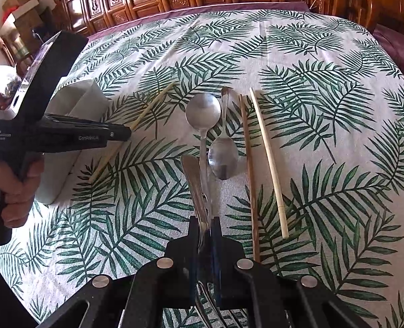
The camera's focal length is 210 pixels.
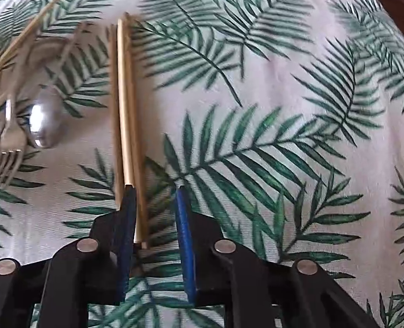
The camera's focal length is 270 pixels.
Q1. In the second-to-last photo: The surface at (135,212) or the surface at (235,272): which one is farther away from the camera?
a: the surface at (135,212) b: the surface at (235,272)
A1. a: the surface at (135,212)

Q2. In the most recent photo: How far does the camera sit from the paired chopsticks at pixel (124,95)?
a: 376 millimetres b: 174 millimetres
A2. b: 174 millimetres

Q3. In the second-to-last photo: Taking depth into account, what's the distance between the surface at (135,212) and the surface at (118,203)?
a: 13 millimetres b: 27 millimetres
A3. b: 27 millimetres

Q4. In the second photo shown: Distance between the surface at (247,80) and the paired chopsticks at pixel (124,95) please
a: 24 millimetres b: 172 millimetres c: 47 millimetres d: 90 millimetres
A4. d: 90 millimetres

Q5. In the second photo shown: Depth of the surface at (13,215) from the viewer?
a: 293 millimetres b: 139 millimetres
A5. b: 139 millimetres

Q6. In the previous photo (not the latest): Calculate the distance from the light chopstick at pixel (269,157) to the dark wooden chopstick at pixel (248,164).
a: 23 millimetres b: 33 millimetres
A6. a: 23 millimetres

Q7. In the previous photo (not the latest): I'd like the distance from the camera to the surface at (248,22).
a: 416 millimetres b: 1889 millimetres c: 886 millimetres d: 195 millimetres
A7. a: 416 millimetres

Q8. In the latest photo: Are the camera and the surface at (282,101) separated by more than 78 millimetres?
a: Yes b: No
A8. a: Yes

